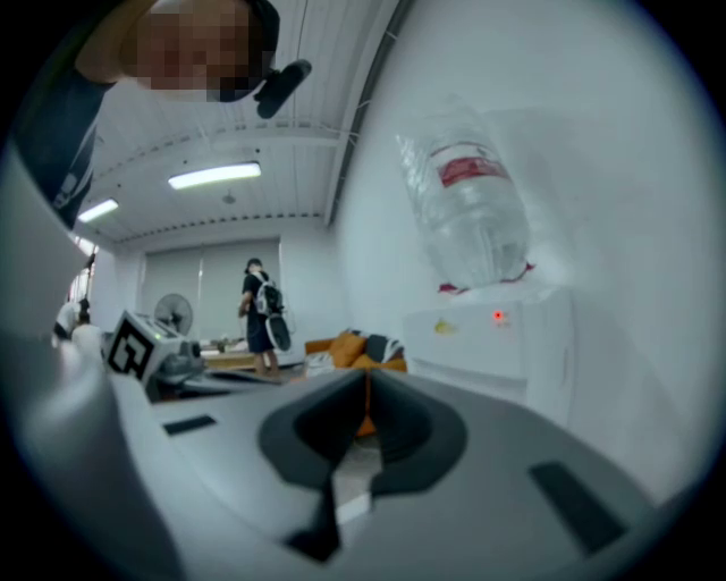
What is the distance between the camera and the point at (512, 371)? Use meters. Just the number. 0.16
between the point at (216, 235) and the point at (422, 162) which is further from camera point at (216, 235)
Please tell me the depth of the point at (352, 270) as seen from the camera. Use meters. Just the number. 2.15
At what distance from the camera does the point at (494, 220) appear? Use meters. Just the number. 0.25
How far is the point at (494, 220) from the point at (216, 235)? Use meters. Just the number. 4.09
camera to the point at (351, 243) distance pls
Use meters. Just the number. 2.12
Give the depth of the point at (254, 245) relative to the camera. Use meters. Just the number. 3.04
